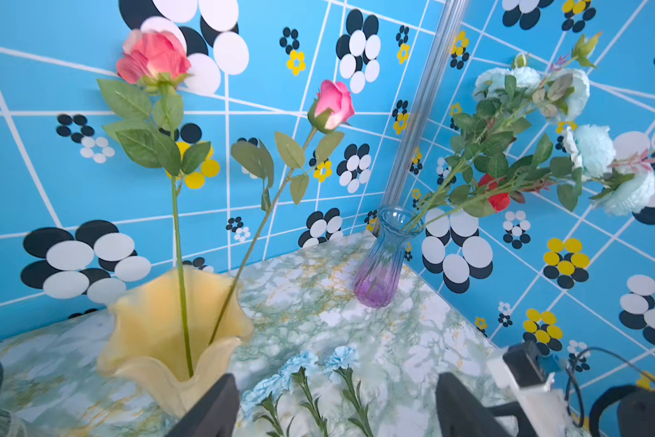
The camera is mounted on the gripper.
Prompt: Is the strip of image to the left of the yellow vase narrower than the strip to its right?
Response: Yes

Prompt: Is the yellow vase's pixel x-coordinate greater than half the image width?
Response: No

